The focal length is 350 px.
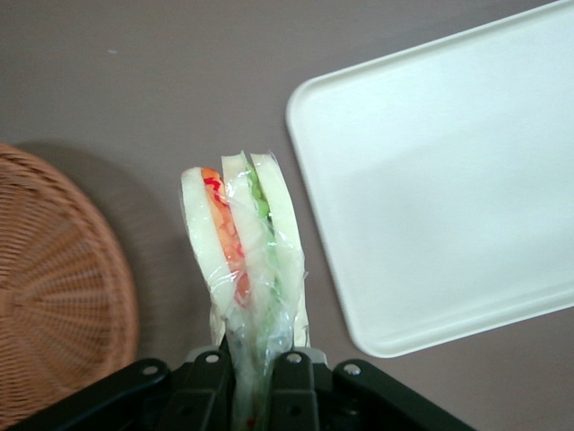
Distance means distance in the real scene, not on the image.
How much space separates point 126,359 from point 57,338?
0.095 meters

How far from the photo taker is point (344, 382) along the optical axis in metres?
0.104

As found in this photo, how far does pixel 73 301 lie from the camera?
0.321 metres

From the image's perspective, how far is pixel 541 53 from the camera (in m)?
0.312

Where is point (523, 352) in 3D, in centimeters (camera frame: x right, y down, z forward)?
(22.3, 12.6, 33.0)

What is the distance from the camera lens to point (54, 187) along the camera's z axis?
0.894 feet

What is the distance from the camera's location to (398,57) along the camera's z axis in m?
0.314

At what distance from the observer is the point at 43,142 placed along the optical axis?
0.326 meters

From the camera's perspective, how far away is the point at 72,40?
0.320 m

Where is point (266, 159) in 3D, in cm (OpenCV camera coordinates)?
(-1.1, -3.0, 17.5)

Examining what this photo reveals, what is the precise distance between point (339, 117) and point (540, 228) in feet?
0.701

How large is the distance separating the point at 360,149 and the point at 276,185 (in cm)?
17.8

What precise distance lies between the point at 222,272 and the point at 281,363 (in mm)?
45

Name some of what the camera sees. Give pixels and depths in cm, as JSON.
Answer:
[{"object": "basket", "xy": [55, 286], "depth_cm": 32.0}, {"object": "tray", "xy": [448, 180], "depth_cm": 32.0}, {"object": "sandwich", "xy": [244, 250], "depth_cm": 14.5}]

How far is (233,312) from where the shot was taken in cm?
13.8
